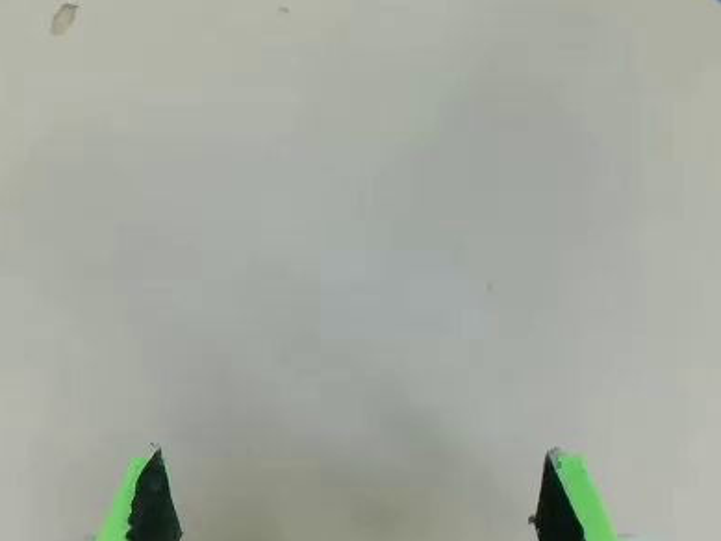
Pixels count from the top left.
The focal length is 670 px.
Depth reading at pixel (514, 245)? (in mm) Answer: 273mm
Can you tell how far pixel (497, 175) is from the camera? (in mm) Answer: 278mm
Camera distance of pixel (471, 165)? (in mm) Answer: 277mm
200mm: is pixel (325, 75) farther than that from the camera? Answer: yep
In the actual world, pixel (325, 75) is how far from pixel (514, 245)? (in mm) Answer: 105mm
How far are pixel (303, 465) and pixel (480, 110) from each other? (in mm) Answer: 164mm
